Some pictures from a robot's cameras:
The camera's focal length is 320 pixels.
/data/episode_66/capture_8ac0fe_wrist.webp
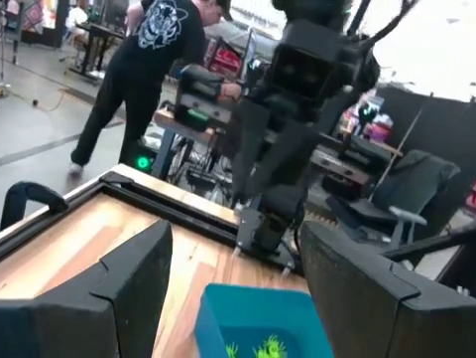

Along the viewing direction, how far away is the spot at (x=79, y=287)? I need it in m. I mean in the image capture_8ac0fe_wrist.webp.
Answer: approx. 0.06 meters
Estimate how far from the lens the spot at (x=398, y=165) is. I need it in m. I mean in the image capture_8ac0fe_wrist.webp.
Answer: approx. 2.72 meters
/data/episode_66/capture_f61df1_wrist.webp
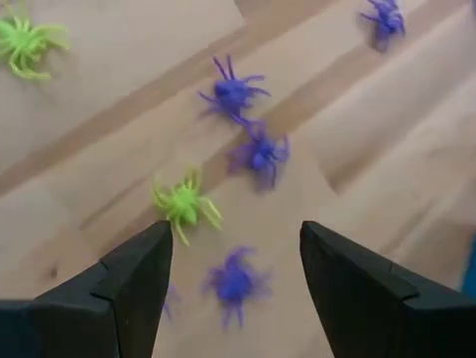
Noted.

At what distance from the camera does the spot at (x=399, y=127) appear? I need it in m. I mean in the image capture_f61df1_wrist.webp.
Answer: approx. 0.20 meters
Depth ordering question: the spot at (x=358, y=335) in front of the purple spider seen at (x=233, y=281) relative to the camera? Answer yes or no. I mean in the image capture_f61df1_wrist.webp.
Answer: yes
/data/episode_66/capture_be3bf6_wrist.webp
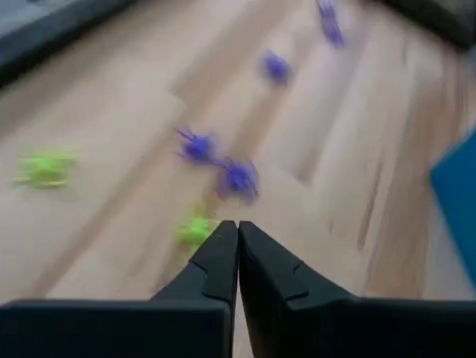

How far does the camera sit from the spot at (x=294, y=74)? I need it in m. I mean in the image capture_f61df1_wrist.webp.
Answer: approx. 0.17 meters
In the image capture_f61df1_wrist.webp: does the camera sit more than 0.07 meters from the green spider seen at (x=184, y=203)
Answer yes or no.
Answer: yes
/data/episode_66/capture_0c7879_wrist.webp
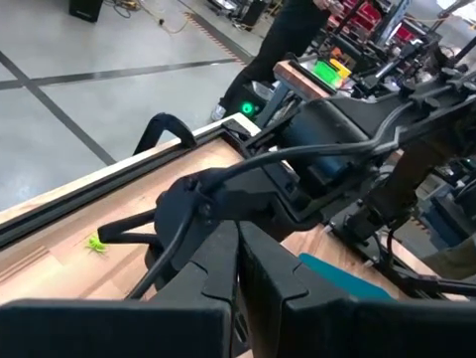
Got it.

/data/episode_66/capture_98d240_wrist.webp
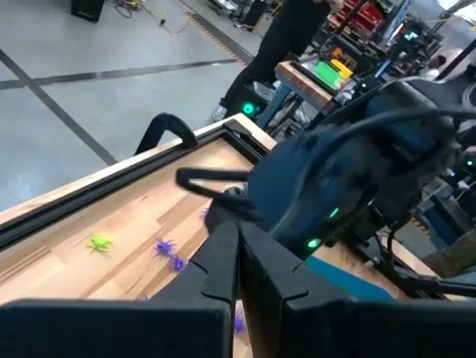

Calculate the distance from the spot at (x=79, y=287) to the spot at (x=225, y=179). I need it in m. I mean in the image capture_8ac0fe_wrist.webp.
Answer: approx. 2.90 meters
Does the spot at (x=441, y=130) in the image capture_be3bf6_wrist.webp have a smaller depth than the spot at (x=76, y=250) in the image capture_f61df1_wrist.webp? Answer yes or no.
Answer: no
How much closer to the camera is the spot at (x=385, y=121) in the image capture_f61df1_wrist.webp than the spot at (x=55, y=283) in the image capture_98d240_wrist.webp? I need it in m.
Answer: 0.13 meters
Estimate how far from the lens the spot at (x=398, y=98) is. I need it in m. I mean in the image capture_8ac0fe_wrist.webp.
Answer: approx. 4.14 meters
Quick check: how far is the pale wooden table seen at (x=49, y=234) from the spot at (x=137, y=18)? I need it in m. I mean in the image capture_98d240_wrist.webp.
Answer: approx. 4.02 meters
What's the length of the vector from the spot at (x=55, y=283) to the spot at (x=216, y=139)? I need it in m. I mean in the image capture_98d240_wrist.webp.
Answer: approx. 0.47 meters
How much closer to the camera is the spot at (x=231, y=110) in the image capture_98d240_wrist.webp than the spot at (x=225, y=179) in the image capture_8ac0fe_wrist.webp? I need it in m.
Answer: 0.52 meters
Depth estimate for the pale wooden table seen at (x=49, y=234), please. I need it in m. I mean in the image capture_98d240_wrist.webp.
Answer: approx. 0.36 meters
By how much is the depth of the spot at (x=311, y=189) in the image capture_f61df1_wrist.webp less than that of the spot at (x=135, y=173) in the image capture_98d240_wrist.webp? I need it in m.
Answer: 0.33 meters
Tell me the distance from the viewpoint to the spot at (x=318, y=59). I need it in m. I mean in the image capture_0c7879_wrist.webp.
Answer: approx. 2.17 meters
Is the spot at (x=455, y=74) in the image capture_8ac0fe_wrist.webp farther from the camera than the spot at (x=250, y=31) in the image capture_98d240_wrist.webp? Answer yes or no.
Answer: no
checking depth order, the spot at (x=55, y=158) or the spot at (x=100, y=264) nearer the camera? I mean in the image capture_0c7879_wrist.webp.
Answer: the spot at (x=100, y=264)
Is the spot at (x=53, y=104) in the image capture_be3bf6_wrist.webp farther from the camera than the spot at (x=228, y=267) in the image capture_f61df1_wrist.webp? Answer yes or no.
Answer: yes
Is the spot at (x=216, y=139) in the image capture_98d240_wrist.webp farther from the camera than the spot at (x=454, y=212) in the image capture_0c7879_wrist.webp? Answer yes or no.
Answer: no
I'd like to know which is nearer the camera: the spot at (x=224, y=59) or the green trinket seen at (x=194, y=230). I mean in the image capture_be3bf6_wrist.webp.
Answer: the green trinket seen at (x=194, y=230)
